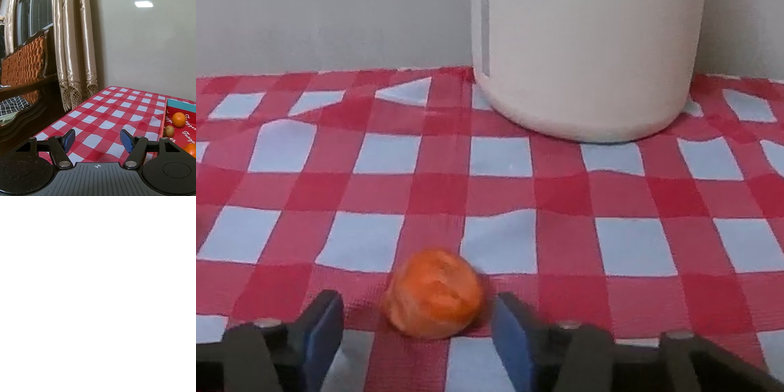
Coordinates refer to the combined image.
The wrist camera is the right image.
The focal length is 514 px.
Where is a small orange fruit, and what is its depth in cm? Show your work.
Pixel: (433, 292)
Edges: (398, 330), (469, 264)
Size in the image = sqrt((469 - 398)**2 + (330 - 264)**2) = 97 px
Real size ~ 3.2 cm
Distance from the camera = focal length * real size / size in the image = 514 * 3.2 / 97 = 17.0 cm
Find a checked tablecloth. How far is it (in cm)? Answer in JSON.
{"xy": [637, 237], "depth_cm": 19.2}
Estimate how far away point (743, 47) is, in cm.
33.0
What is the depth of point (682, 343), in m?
0.082
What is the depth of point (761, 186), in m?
0.210
